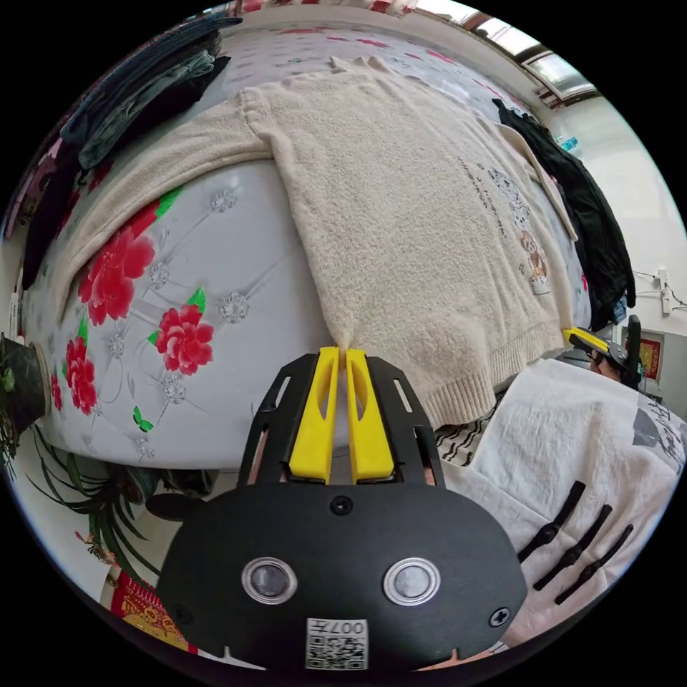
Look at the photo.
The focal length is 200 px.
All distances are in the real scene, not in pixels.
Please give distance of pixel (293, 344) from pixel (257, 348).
0.037 metres

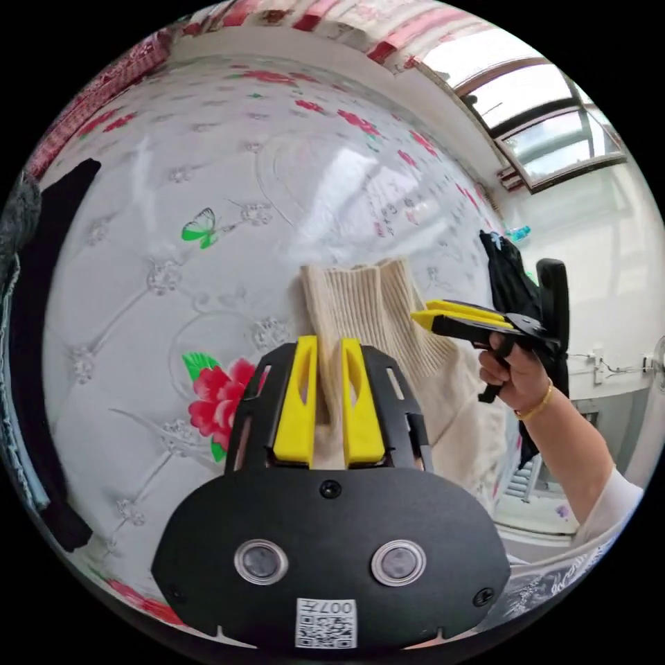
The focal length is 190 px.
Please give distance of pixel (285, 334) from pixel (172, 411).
0.122 metres

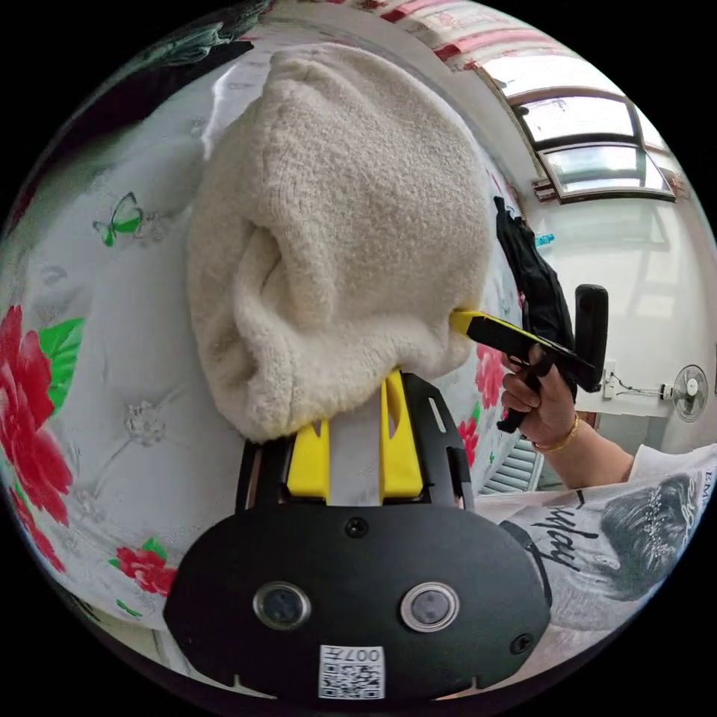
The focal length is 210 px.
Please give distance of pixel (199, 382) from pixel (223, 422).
0.034 metres

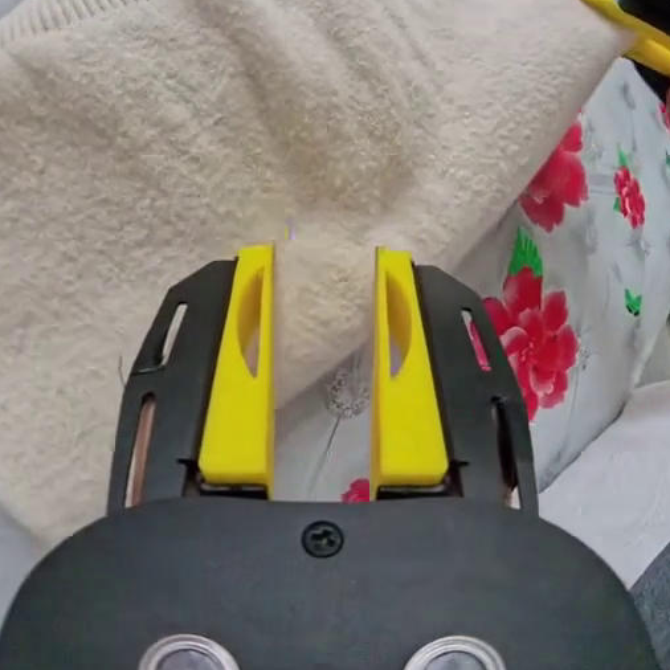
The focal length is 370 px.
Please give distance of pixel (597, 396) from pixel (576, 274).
0.121 metres

